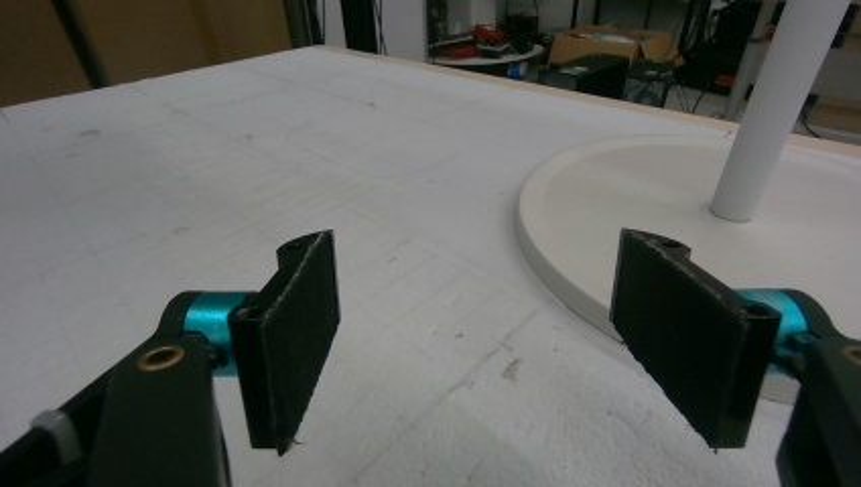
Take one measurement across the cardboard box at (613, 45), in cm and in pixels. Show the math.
Real size ≈ 62.7 cm
Edges: (553, 45), (673, 45)
Apparent size = 673 − 553 = 120 px
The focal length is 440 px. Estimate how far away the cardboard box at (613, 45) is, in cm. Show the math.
Distance from the camera = focal length × real size ÷ apparent size = 440 × 62.7 ÷ 120 = 229.9 cm
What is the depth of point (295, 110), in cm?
41.8
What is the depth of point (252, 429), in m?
0.070
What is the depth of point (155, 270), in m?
0.216
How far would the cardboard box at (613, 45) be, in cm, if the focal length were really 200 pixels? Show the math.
Distance from the camera = focal length × real size ÷ apparent size = 200 × 62.7 ÷ 120 = 104.5 cm
